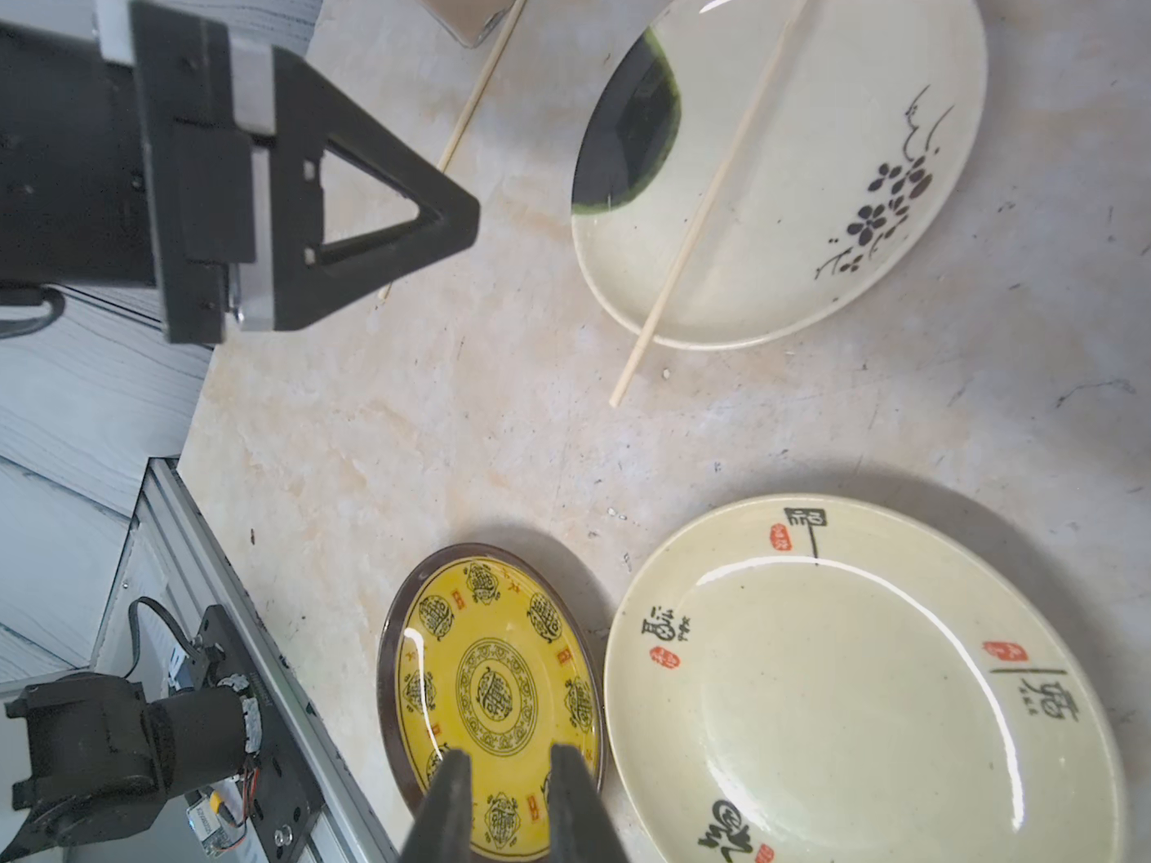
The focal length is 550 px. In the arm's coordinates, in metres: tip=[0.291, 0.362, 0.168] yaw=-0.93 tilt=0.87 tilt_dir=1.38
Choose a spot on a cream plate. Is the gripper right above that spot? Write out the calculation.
Cream plate: pixel (862, 744)
Where the gripper would land: (516, 760)
Gap right in the picture ≈ 0.033 m
Gap up in the picture ≈ -0.031 m, ignoring height (the point only appears above the landing spot because of the viewpoint)
Picture right, in the arm's axes = (cos(yaw), sin(yaw)) = (cos(-0.93), sin(-0.93)) = (0.598, -0.802)
Picture up, in the arm's axes = (-sin(yaw), cos(yaw)) = (0.802, 0.598)
Move = gap right × picture right + gap up × picture up = 0.033 × (0.598, -0.802) + (-0.031) × (0.802, 0.598) = (-0.005, -0.045) m
Target = tip + move = (0.291, 0.362) + (-0.005, -0.045) = (0.286, 0.317) m
Length of the move = √((-0.005)² + (-0.045)²) = 0.045 m
Lined up (within 0.02 m)? 0.045 ≥ 0.02, so no
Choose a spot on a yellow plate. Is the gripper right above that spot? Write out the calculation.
Yellow plate: pixel (486, 686)
Where the gripper would land: (516, 760)
Gap right in the picture ≈ -0.138 m
Gap up in the picture ≈ -0.041 m, ignoring height (the point only appears above the landing spot because of the viewpoint)
Picture right, in the arm's axes = (cos(yaw), sin(yaw)) = (cos(-0.93), sin(-0.93)) = (0.598, -0.802)
Picture up, in the arm's axes = (-sin(yaw), cos(yaw)) = (0.802, 0.598)
Move = gap right × picture right + gap up × picture up = -0.138 × (0.598, -0.802) + (-0.041) × (0.802, 0.598) = (-0.115, 0.086) m
Target = tip + move = (0.291, 0.362) + (-0.115, 0.086) = (0.176, 0.448) m
Length of the move = √((-0.115)² + 0.086²) = 0.144 m
Lined up (within 0.02 m)? 0.144 ≥ 0.02, so no
